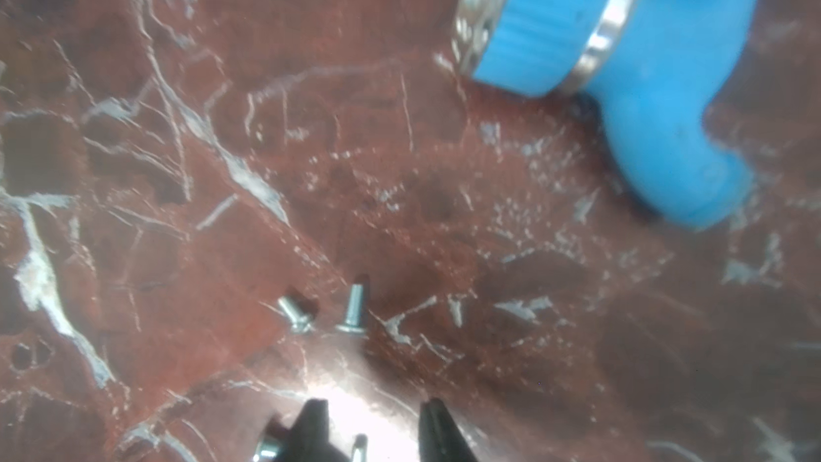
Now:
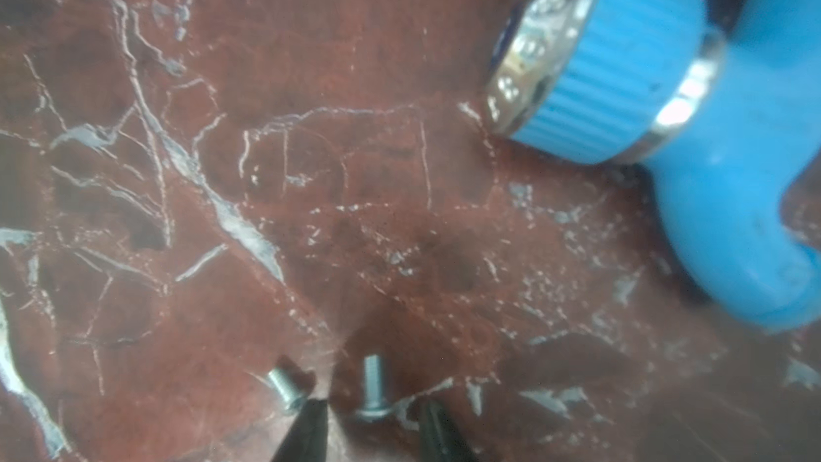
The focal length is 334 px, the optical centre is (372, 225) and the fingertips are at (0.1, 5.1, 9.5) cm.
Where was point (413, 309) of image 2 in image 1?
[401, 239]
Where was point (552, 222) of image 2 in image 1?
[518, 155]
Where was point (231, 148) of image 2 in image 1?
[238, 110]
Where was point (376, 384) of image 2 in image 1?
[359, 303]
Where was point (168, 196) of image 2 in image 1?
[186, 156]
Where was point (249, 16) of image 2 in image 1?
out of view
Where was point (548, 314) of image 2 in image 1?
[517, 235]
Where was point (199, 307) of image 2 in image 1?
[217, 250]
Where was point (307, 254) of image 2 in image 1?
[307, 198]
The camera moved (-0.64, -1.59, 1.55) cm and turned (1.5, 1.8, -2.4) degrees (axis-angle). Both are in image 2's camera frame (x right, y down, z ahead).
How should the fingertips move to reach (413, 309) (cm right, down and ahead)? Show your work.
In image 1: (401, 239)
Lens distortion: small
Without the rotation = (401, 239) rotated by (-1.5, -1.8, 2.4) degrees = (390, 249)
Parallax in y = 249 − 309 = -60 px
Pixels from centre = 249 − 225 = 24 px
Depth = (focal length × move down − pixels from centre × move ahead) / parallax = (334 × (-1.59) − 24 × 1.55) / (-60) = (-531.06 − 37.2) / (-60) = -568.26 / (-60) = 9.5 cm
Right of the camera ≈ 1.2 cm
Down from the camera ≈ 2.2 cm
From the fingertips = (right, down, depth) − fingertips = (1.2, 2.2, 9.5) − (0.1, 5.1, 9.5) = (1.1, -2.9, 0.0) cm
Between the fingers? no
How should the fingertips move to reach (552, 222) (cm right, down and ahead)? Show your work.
In image 1: (518, 155)
Lens distortion: small, but non-square pixels can throw off triangulation
Depth ≈ 9.6 cm
Right of the camera = (x − centre x) × depth / focal length = (552 − 372) × 9.6 / 334 = 5.2 cm
Down from the camera = (y − centre y) × depth / focal length = (222 − 225) × 9.6 / 334 = -0.1 cm
From the fingertips = (right, down, depth) − fingertips = (5.2, -0.1, 9.6) − (0.1, 5.1, 9.5) = (5.1, -5.2, 0.1) cm
Between the fingers? no
